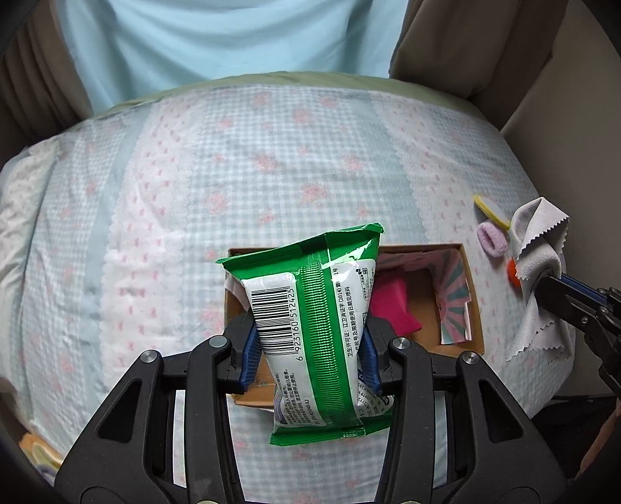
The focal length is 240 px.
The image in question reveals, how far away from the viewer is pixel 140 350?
274mm

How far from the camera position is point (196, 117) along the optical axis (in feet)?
1.543

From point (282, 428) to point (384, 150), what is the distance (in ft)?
1.682

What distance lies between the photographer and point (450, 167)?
48.1cm

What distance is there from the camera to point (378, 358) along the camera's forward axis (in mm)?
72

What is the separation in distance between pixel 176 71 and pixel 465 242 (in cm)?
108.1

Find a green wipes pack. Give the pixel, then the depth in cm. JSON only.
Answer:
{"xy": [314, 326], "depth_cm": 8.5}

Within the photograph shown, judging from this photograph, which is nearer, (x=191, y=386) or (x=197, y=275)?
(x=191, y=386)

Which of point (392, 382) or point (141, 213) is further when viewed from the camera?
point (141, 213)

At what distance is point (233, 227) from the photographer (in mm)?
375

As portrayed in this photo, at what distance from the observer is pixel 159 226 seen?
0.361 metres

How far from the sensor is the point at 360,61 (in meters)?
0.746

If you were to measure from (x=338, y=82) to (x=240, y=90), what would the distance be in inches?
10.63

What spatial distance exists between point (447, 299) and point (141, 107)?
0.848m

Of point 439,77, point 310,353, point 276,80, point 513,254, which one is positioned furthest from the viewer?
point 439,77

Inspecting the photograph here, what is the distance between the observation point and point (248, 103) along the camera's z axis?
49.5 centimetres

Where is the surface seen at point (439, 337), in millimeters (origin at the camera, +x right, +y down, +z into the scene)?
(211, 165, 330)

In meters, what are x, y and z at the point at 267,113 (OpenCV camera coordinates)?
(-0.099, -0.281, 0.488)
